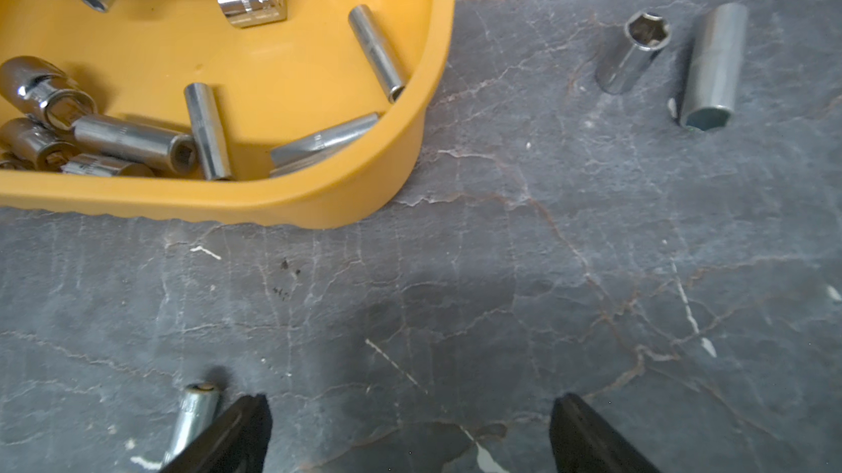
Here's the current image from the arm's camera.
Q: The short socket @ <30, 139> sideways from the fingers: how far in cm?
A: 16.4 centimetres to the left
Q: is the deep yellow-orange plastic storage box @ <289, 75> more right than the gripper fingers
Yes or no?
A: No
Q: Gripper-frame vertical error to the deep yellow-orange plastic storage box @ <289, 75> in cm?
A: 7.3 centimetres up
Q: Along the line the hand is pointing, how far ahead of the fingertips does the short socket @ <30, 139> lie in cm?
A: 8.1 centimetres
